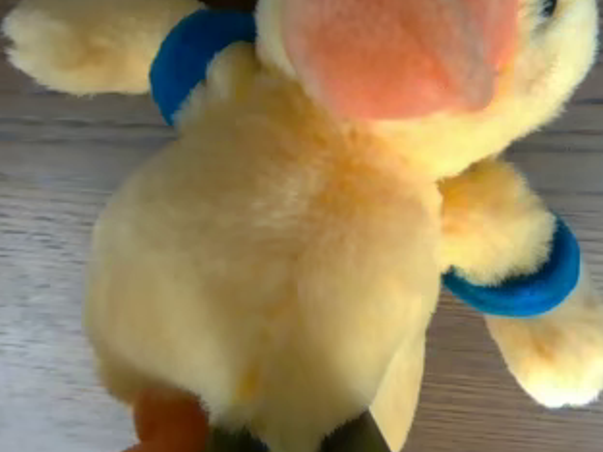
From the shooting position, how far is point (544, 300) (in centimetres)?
10.8

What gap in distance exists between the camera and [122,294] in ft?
0.291

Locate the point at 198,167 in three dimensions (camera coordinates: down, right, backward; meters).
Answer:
(-0.008, -0.014, -0.086)

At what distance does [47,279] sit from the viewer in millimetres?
164

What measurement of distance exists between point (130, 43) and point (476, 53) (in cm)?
6.3

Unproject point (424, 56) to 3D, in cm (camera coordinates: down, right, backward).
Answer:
(-2.1, 1.5, -7.7)

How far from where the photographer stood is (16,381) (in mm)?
184

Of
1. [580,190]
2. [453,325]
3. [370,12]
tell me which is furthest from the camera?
[453,325]

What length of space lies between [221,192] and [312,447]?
0.034 meters

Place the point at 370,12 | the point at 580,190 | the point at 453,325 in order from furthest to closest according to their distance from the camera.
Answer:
1. the point at 453,325
2. the point at 580,190
3. the point at 370,12

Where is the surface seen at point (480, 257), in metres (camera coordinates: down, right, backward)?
(0.005, 0.030, -0.106)

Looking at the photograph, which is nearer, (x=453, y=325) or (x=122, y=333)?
(x=122, y=333)

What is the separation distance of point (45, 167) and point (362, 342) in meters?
0.097

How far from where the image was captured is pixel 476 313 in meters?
0.154

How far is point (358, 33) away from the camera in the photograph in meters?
0.078

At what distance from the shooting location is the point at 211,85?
96mm

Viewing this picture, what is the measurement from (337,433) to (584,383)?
0.062 meters

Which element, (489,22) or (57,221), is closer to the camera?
(489,22)

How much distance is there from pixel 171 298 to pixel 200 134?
2.4 cm

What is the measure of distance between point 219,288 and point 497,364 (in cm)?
10.4

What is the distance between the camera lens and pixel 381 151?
87 mm

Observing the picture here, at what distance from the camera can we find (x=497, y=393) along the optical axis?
16.6 cm

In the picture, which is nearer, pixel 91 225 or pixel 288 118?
pixel 288 118
